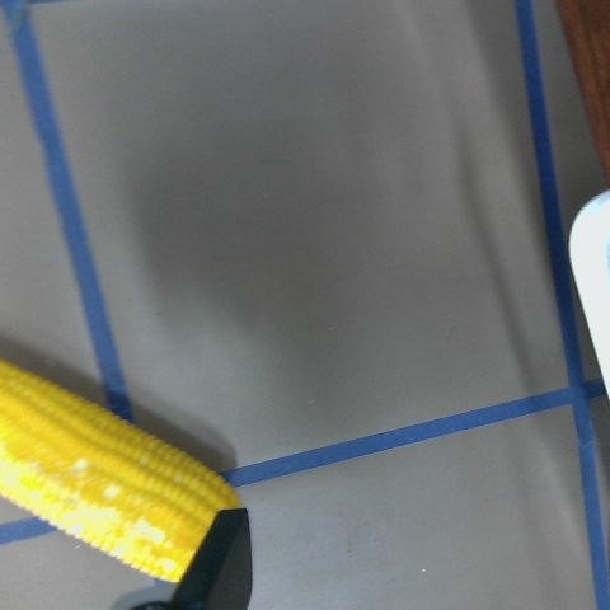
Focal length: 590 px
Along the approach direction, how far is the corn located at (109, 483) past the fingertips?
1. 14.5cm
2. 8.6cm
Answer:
2
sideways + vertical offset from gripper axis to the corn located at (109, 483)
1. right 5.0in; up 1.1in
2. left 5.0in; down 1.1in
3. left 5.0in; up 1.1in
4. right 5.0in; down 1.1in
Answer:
2
